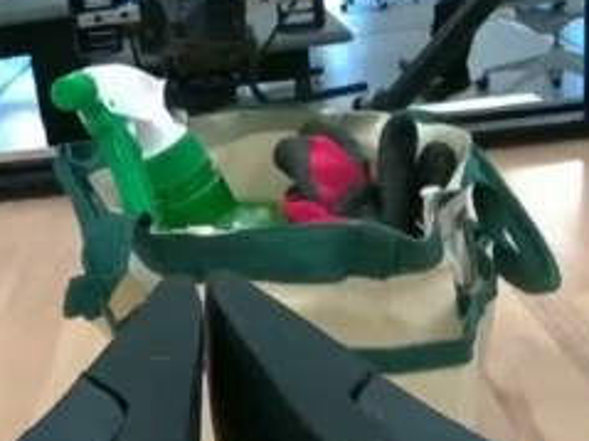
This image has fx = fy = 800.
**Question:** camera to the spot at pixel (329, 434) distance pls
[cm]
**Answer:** 7 centimeters

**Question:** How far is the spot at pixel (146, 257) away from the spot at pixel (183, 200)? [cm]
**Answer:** 8 centimeters

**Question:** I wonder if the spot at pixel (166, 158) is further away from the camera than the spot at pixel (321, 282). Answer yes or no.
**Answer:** yes

